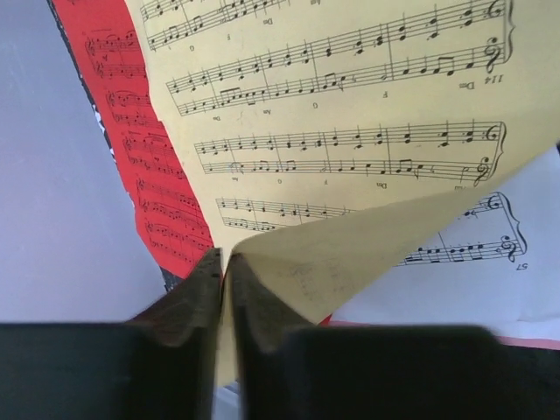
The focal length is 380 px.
If the white page located at (540,271) got shoved away from the red folder located at (129,114), would it move to the right from the camera's view?
Answer:
yes
Rebuilding this photo as paper cutout layers, should the white page located at (540,271) be placed behind the red folder located at (129,114)?
Answer:
no
If the camera were centred on the red folder located at (129,114) and should pan to centre the white page located at (540,271), which pan direction would be an error, left or right?
Answer:
left
With only the camera's flash lighting them and equally reflective surfaces, which should I tell someone will look dimmer, the white page located at (540,271) or the red folder located at (129,114)?
Answer:
the red folder
